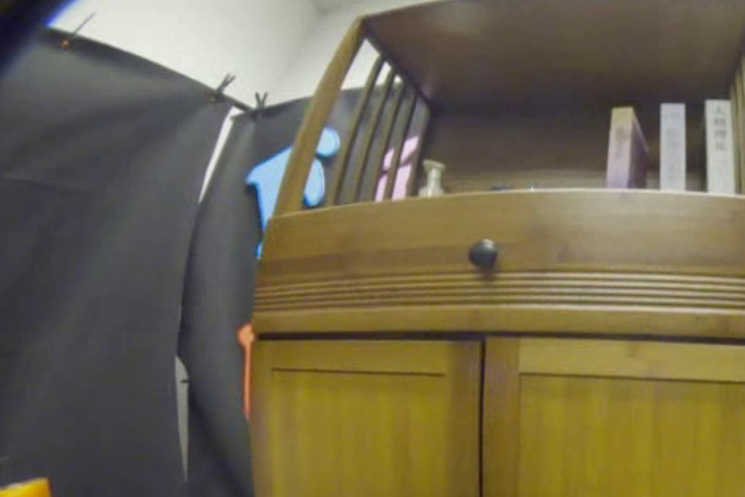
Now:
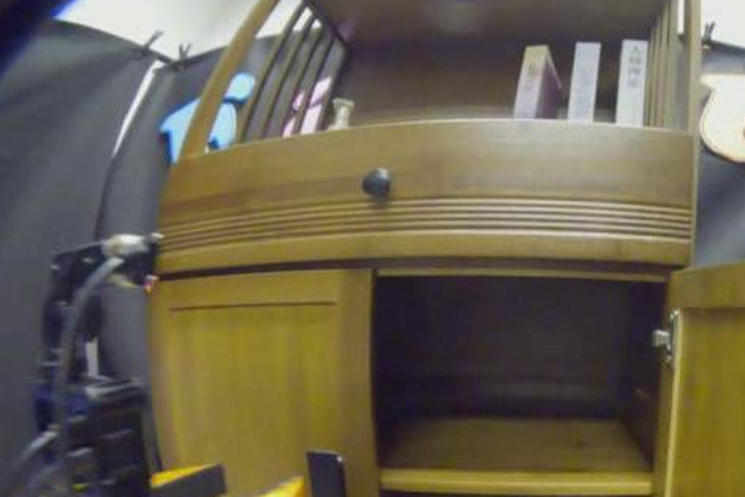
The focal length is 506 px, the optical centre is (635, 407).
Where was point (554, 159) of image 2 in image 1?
[657, 231]
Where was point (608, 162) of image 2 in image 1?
[710, 233]
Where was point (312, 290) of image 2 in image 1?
[420, 360]
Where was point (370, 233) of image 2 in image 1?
[479, 306]
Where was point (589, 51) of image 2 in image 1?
[674, 112]
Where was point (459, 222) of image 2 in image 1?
[568, 297]
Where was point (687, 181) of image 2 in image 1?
out of view
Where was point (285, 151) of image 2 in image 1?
[384, 215]
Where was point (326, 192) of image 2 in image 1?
[431, 261]
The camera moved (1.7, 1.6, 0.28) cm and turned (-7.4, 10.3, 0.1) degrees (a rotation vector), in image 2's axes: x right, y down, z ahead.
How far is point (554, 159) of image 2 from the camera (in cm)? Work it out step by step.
In image 1: (657, 231)
Lens distortion: too large to triangulate
Estimated depth ≈ 35.4 cm
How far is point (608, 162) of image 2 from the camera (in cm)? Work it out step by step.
In image 1: (710, 233)
Lens distortion: too large to triangulate
Estimated depth ≈ 36.4 cm
